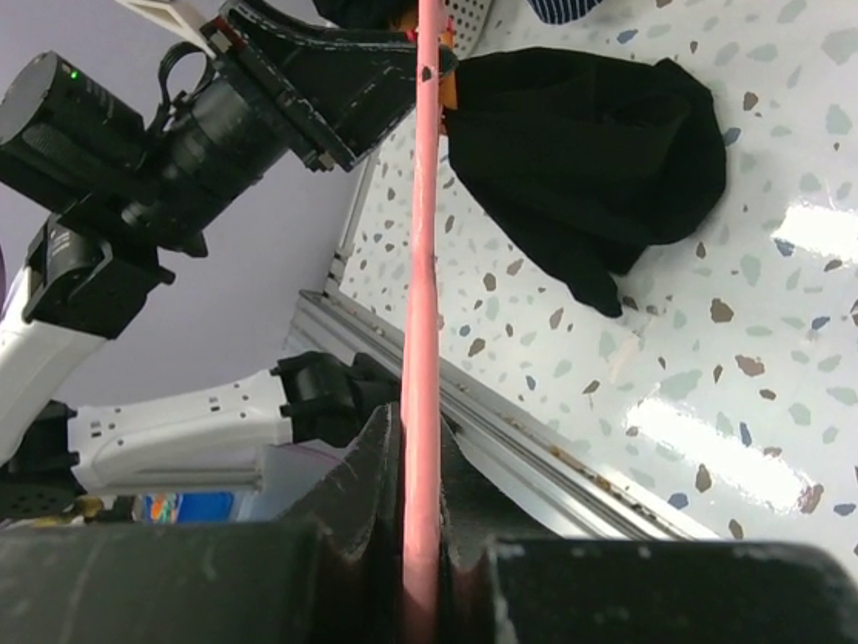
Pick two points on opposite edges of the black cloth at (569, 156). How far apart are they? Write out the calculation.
Physical span ≈ 16.6 cm
Endpoints: (504, 230), (651, 65)
Span in the image = sqrt((651 - 504)^2 + (230 - 65)^2) = 221 px
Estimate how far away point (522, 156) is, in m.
0.403
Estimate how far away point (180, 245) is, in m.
0.378
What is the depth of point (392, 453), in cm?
10.8
